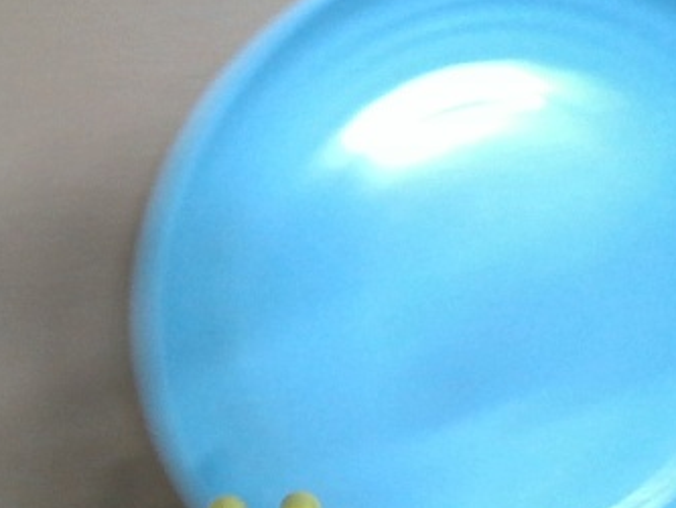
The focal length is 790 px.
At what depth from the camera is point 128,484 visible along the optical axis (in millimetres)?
230

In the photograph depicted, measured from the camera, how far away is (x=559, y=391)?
0.761 feet

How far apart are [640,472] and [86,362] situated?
6.65 inches

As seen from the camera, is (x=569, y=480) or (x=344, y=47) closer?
(x=344, y=47)

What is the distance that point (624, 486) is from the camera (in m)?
0.236

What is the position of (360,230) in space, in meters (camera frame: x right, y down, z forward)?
(0.006, -0.006, 0.220)

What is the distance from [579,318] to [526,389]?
0.085 ft

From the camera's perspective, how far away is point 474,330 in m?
0.227

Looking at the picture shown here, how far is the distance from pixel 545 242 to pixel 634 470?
0.250 ft

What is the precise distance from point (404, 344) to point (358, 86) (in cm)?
7.3

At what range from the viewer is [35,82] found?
0.211 meters

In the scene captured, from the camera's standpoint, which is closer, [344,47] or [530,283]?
[344,47]

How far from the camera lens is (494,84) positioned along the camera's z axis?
0.217 meters

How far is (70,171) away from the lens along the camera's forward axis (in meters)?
0.215

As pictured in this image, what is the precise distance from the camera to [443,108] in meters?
0.217

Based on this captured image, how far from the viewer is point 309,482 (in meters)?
0.226

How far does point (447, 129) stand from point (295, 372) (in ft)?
0.263

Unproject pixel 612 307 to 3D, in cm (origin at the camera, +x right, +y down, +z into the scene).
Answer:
(8.0, 1.6, 23.0)

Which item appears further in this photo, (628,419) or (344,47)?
(628,419)

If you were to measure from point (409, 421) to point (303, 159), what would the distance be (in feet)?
0.268

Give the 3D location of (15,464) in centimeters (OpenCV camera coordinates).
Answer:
(-9.6, 6.2, 22.6)
